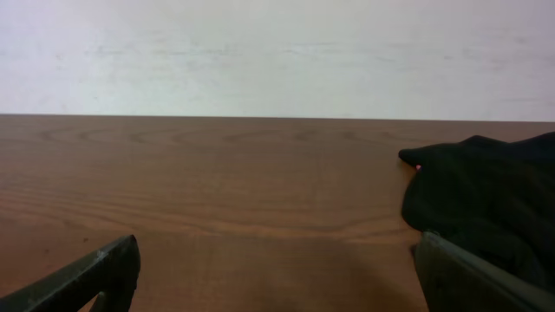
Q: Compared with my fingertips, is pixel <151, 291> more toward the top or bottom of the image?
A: bottom
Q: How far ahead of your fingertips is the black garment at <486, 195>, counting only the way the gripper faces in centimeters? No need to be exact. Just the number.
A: 23
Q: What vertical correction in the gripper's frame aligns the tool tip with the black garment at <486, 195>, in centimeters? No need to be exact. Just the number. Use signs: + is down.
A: 12
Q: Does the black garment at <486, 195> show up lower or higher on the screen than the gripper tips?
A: higher
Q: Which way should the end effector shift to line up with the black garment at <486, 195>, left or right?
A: right
